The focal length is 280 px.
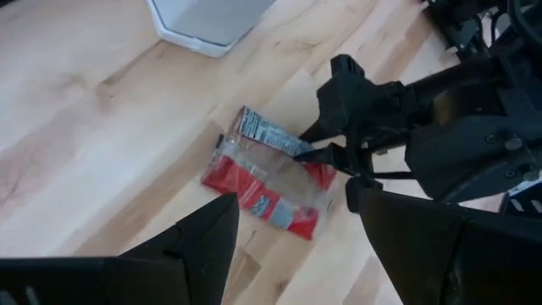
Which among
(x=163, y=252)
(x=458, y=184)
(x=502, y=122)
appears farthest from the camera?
(x=458, y=184)

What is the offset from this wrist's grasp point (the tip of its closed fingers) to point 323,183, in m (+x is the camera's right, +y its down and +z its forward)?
(0.054, 0.018, 0.249)

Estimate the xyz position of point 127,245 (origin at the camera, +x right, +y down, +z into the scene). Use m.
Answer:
(-0.142, 0.087, 0.264)

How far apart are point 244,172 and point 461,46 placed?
51.8 centimetres

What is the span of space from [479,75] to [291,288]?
0.967 feet

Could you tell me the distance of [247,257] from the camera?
0.317 metres

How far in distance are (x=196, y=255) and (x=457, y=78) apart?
259 millimetres

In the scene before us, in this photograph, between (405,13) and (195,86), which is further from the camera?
(405,13)

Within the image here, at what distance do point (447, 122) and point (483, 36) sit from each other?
1.717 feet

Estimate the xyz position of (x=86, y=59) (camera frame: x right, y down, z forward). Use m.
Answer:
(-0.183, -0.094, 0.266)

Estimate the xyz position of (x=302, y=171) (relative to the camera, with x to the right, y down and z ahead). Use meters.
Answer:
(0.036, 0.020, 0.344)

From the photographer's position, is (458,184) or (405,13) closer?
(458,184)

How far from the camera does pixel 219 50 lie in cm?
31.1

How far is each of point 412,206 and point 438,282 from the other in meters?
0.021

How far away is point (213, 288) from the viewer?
0.076 m

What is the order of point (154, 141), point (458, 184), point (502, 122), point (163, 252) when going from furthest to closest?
point (154, 141) > point (458, 184) > point (502, 122) > point (163, 252)

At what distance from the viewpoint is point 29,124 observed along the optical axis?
240 mm

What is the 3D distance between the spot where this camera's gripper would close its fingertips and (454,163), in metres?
0.141

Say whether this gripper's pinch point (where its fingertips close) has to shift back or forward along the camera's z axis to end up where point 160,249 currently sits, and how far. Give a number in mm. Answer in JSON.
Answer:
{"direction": "back", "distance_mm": 48}

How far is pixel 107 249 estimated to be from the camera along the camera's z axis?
10.09 inches

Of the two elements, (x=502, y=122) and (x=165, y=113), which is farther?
(x=165, y=113)

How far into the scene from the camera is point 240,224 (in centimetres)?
31.7

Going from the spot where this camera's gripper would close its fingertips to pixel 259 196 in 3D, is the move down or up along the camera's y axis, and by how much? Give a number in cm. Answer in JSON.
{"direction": "down", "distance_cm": 2.7}

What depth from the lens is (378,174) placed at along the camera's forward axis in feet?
0.910

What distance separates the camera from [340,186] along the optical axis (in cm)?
38.9

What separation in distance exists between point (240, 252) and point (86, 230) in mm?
154

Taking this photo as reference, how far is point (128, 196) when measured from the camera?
270mm
